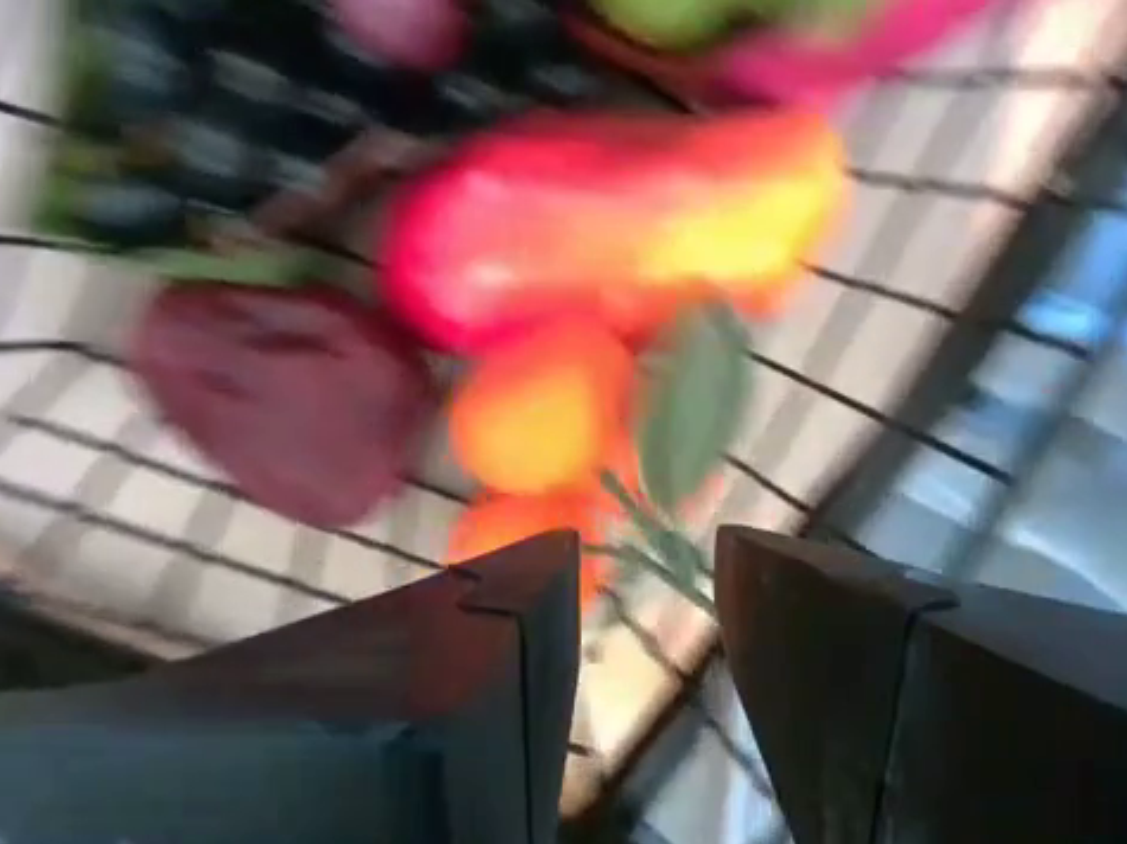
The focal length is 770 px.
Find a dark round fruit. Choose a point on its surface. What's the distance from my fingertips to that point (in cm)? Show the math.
Where the fingertips would meet: at (639, 568), depth ≈ 11.0 cm
Dark round fruit: at (126, 212), depth ≈ 15.6 cm
Ahead = object depth − fingertip depth = 15.6 − 11.0 = 4.6 cm
Right of the fingertips ≈ -10.1 cm
Down from the fingertips ≈ -6.5 cm
Straight-line distance = √(ahead² + right² + down²) = √(4.6² + (-10.1)² + (-6.5)²) = 12.9 cm
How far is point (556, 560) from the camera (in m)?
0.092
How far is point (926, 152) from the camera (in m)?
0.269
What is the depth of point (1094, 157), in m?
0.283
